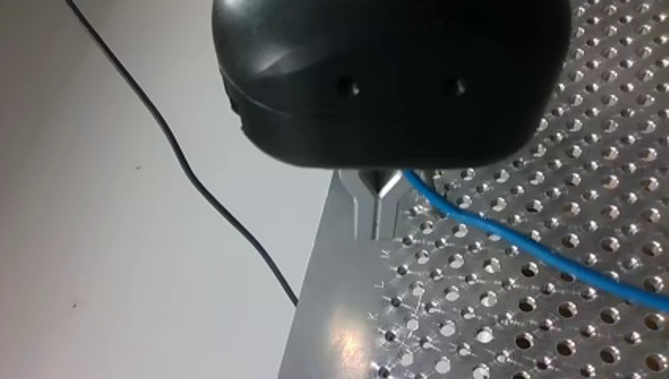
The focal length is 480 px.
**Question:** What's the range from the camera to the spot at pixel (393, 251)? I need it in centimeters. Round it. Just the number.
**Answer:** 30

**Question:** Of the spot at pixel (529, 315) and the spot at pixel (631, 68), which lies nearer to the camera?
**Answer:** spot at pixel (529, 315)

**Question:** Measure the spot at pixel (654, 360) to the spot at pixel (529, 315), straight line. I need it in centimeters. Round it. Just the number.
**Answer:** 6

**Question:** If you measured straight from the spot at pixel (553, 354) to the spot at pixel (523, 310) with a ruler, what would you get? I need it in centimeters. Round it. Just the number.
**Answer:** 3

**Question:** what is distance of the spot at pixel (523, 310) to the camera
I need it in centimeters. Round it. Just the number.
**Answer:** 26

